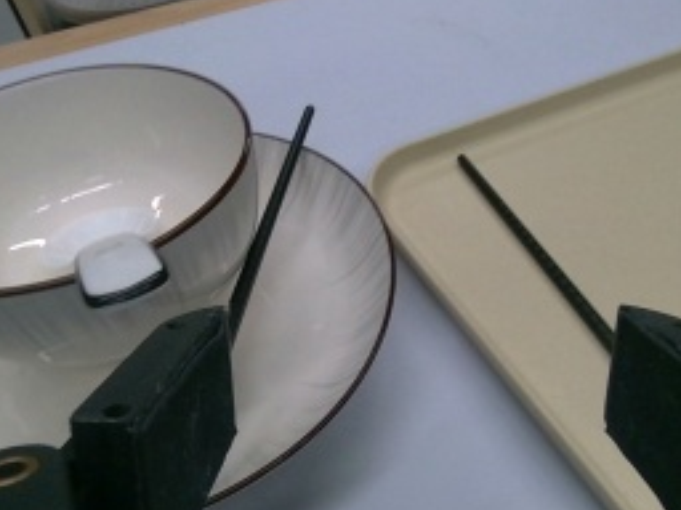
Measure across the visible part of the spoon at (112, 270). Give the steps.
Real size ≈ 1.7 cm
Edge pixels: (78, 282), (159, 255)
Size in the image = √((159 - 78)² + (282 - 255)²) = 85 px
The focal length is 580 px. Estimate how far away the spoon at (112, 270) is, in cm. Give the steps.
Distance = focal length × real size / size in the image = 580 × 1.7 / 85 = 11.6 cm
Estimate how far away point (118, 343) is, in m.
0.163
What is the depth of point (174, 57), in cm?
36.3
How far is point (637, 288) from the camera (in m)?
0.219
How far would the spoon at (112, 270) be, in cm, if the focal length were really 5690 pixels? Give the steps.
Distance = focal length × real size / size in the image = 5690 × 1.7 / 85 = 113.8 cm
